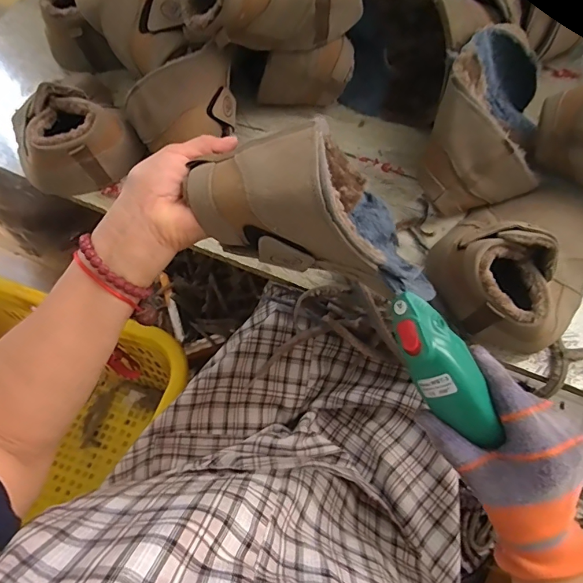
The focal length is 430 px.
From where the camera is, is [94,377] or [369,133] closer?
[94,377]

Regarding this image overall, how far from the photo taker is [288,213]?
28.6cm

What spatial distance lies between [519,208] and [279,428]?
40.6cm

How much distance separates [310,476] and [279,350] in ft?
0.55

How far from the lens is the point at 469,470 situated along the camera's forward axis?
0.31m

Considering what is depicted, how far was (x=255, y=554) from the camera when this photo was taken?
0.25 meters

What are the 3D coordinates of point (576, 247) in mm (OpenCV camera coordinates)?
(346, -53, 522)

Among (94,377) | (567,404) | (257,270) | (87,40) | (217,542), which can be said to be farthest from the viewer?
(567,404)

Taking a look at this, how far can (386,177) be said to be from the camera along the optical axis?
0.60 m

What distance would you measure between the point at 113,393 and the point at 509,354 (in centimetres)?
84.3

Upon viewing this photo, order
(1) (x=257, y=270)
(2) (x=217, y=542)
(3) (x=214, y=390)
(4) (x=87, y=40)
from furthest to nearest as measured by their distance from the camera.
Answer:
(4) (x=87, y=40) → (1) (x=257, y=270) → (3) (x=214, y=390) → (2) (x=217, y=542)

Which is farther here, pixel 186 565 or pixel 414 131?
pixel 414 131

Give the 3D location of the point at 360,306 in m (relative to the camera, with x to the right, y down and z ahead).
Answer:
(0.081, 0.017, 0.505)

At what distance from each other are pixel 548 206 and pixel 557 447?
36.3 centimetres

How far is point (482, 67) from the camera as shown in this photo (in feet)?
1.74

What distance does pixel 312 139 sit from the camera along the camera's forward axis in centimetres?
29.4

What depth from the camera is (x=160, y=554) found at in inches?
8.36

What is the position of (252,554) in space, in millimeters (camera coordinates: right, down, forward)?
(-23, 154, 251)

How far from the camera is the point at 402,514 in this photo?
1.417 feet

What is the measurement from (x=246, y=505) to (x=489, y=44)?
59.2cm

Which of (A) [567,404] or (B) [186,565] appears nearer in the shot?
(B) [186,565]

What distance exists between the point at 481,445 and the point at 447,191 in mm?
325

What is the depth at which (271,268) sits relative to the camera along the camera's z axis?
54.3 centimetres
